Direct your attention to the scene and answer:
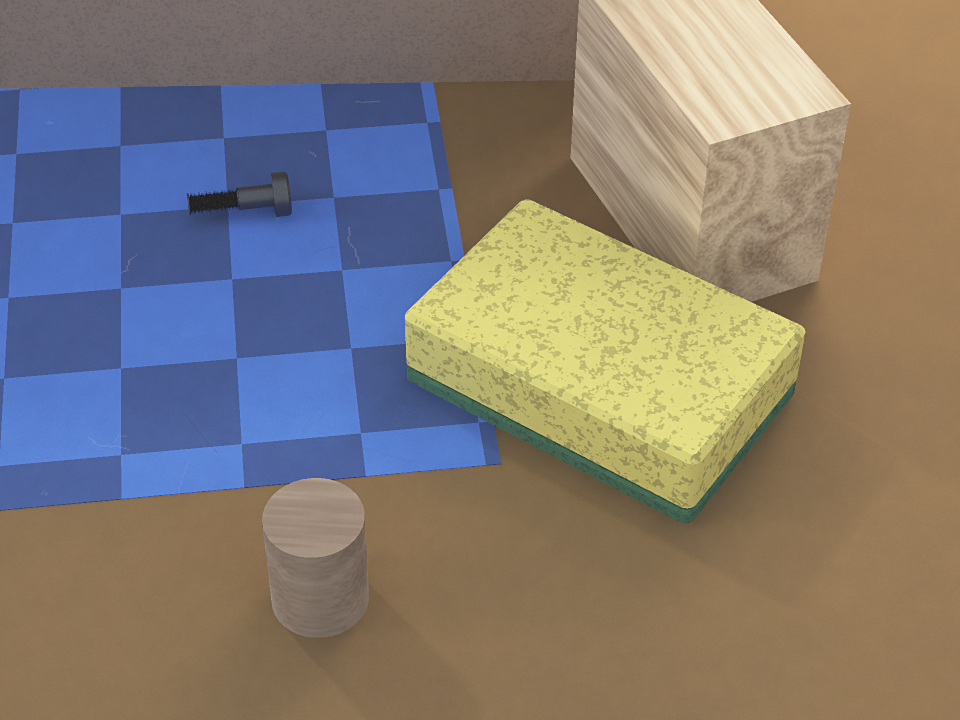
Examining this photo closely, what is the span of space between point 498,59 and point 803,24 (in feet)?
0.404

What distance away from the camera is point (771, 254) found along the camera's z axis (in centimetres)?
63.0

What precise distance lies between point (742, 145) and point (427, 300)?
10.7 centimetres

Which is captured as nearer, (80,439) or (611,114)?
(80,439)

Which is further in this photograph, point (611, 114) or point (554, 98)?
point (554, 98)

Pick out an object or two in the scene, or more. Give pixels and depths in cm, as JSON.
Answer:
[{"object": "sponge", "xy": [604, 357], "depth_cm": 58.3}, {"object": "bolt", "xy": [248, 197], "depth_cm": 66.0}]

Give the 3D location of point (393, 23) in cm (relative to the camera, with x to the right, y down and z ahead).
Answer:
(-3.1, -12.1, 70.1)

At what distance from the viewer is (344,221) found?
668 millimetres

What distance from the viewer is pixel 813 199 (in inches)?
24.39

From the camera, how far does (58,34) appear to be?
0.699 meters

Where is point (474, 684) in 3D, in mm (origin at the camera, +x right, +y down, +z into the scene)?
(-2, 89, 538)

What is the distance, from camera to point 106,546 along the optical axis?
0.570 meters

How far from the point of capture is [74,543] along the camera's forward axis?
57.1 cm

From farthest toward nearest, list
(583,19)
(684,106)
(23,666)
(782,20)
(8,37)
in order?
(782,20) → (8,37) → (583,19) → (684,106) → (23,666)

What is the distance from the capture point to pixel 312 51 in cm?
70.9

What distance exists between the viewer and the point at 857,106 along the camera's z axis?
713mm

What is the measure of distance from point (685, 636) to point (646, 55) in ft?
0.604

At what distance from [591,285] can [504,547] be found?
3.50 inches
